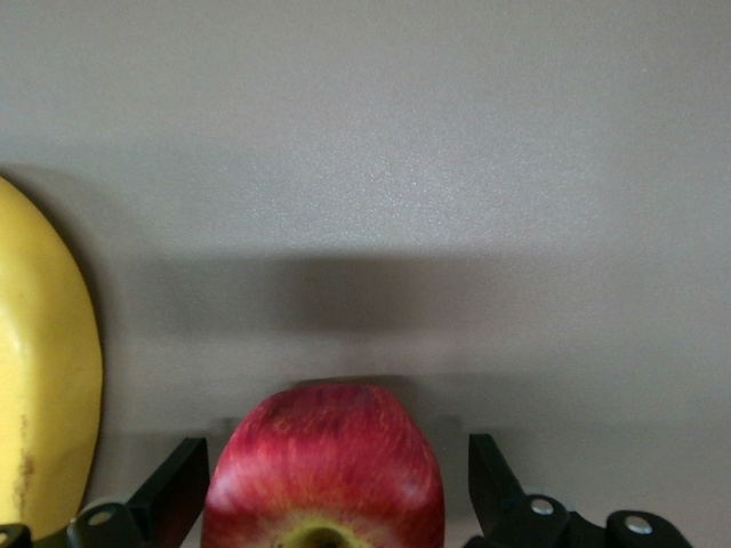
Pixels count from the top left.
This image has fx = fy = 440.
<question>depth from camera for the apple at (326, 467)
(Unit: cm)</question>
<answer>About 10.5 cm.</answer>
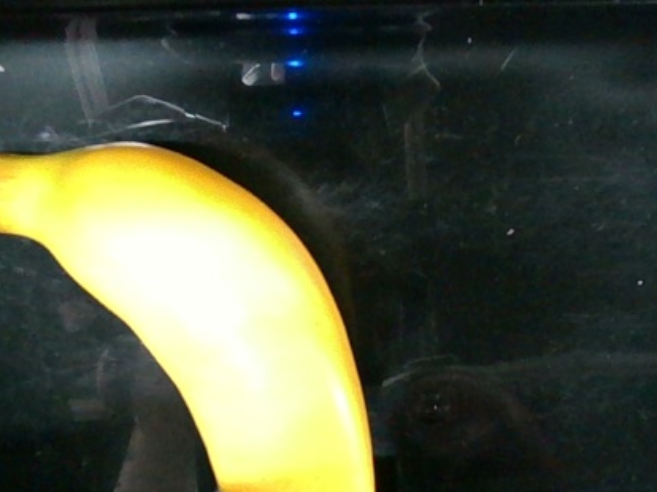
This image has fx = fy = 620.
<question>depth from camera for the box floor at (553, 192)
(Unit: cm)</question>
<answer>About 15.6 cm.</answer>
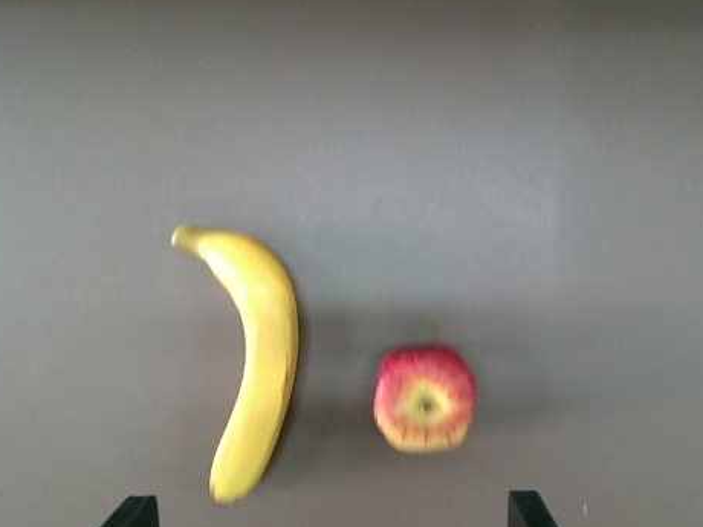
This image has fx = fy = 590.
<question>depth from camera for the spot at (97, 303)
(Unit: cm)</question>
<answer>About 43.0 cm.</answer>
